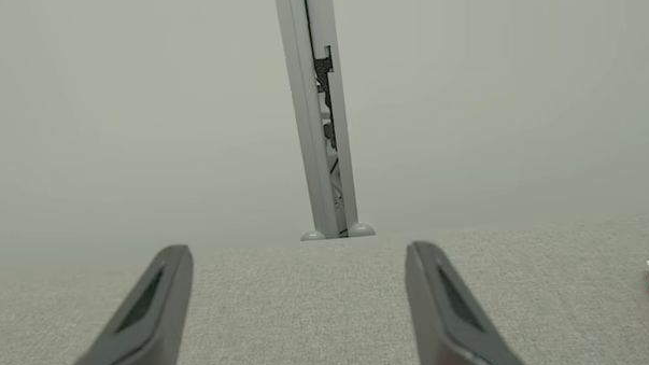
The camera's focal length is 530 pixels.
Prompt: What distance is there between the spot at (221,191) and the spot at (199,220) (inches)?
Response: 2 in

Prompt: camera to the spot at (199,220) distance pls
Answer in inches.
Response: 31 in

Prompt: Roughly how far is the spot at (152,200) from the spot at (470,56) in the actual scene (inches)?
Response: 19 in

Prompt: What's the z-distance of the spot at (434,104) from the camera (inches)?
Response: 28 in

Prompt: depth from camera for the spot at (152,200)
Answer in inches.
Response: 30 in

